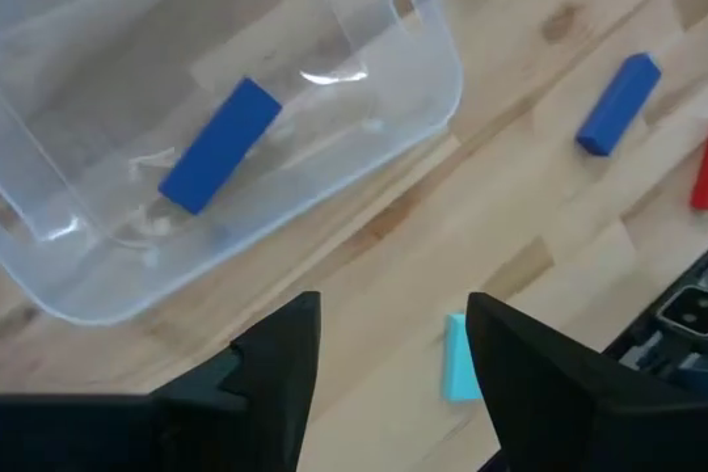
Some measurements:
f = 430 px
[request] To line up with the teal block at column 462, row 391, should the gripper sidestep left or right?
[reply] right
[request] Quick check: if the gripper pushes 100 mm straight ahead, do the fingertips stop short of the teal block at column 462, row 391? True or false?
[reply] true
